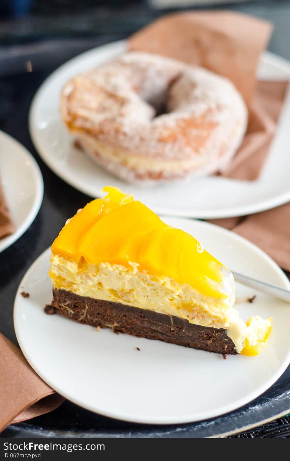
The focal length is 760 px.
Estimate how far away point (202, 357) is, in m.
0.346
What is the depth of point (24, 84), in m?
0.528
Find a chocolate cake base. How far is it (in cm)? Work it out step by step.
Location: (140, 322)
Endpoints: (46, 306), (234, 346)
Span in pixels = √((234 − 46)² + (346 − 306)²) = 192 px
Physical span ≈ 9.0 cm
Depth = focal length × physical span ÷ span in pixels = 760 × 9.0 ÷ 192 = 35.6 cm
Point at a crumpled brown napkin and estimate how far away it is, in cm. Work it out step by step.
Location: (228, 61)
Endpoints: (185, 12), (271, 139)
Span in pixels = √((271 − 185)² + (139 − 12)²) = 153 px
Physical span ≈ 10.4 cm
Depth = focal length × physical span ÷ span in pixels = 760 × 10.4 ÷ 153 = 51.7 cm
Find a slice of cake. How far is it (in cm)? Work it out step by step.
Location: (146, 279)
Endpoints: (60, 235), (264, 340)
Span in pixels = √((264 − 60)² + (340 − 235)²) = 229 px
Physical span ≈ 10.5 cm
Depth = focal length × physical span ÷ span in pixels = 760 × 10.5 ÷ 229 = 34.8 cm
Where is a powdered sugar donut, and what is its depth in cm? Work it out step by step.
Location: (154, 118)
Endpoints: (60, 105), (244, 129)
Span in pixels = √((244 − 60)² + (129 − 105)²) = 186 px
Physical span ≈ 10.7 cm
Depth = focal length × physical span ÷ span in pixels = 760 × 10.7 ÷ 186 = 43.7 cm
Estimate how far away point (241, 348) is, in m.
0.340
